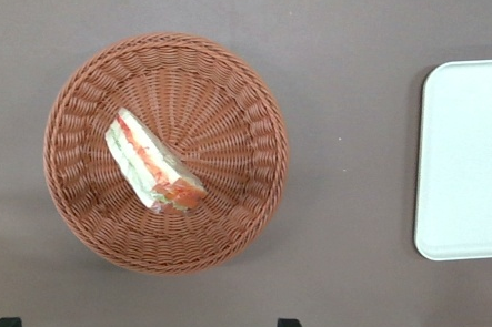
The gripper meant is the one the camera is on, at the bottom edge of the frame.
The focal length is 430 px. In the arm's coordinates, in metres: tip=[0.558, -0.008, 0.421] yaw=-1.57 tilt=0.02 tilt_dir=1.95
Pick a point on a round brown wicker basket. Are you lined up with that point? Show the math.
Round brown wicker basket: pixel (227, 104)
Spot straight below the gripper: (176, 188)
Error right in the picture ~ 0.062 m
Error up in the picture ~ 0.088 m
Picture right, in the arm's axes = (cos(yaw), sin(yaw)) = (cos(-1.57), sin(-1.57)) = (0.001, -1.000)
Picture up, in the arm's axes = (-sin(yaw), cos(yaw)) = (1.000, 0.001)
Move = error right * picture right + error up * picture up = 0.062 * (0.001, -1.000) + 0.088 * (1.000, 0.001) = (0.088, -0.062) m
Goal = tip + move = (0.558, -0.008) + (0.088, -0.062) = (0.646, -0.070) m
Length of the move = sqrt(0.088**2 + (-0.062)**2) = 0.108 m
Lined up (within 0.02 m)? 0.108 >= 0.02, so no
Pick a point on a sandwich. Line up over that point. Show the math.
Sandwich: pixel (151, 163)
Spot straight below the gripper: (176, 188)
Error right in the picture ~ -0.027 m
Error up in the picture ~ 0.026 m
Picture right, in the arm's axes = (cos(yaw), sin(yaw)) = (cos(-1.57), sin(-1.57)) = (0.001, -1.000)
Picture up, in the arm's axes = (-sin(yaw), cos(yaw)) = (1.000, 0.001)
Move = error right * picture right + error up * picture up = -0.027 * (0.001, -1.000) + 0.026 * (1.000, 0.001) = (0.026, 0.027) m
Goal = tip + move = (0.558, -0.008) + (0.026, 0.027) = (0.584, 0.019) m
Length of the move = sqrt(0.026**2 + 0.027**2) = 0.037 m
Lined up to begin with (within 0.02 m)? 0.037 >= 0.02, so no
